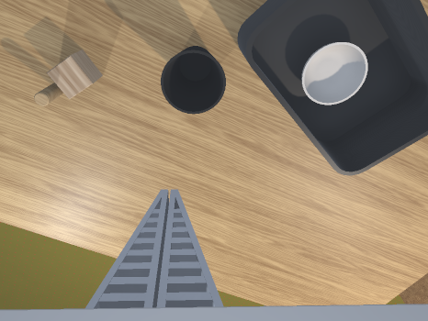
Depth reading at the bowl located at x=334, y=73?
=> About 400 millimetres.
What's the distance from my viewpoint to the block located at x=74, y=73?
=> Somewhere near 348 millimetres.
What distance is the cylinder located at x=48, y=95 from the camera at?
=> I'd say 348 millimetres.
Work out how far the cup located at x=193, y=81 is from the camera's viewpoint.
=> Roughly 399 millimetres from the viewpoint.
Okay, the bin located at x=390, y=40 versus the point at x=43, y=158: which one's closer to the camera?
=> The bin located at x=390, y=40 is nearer the lens.
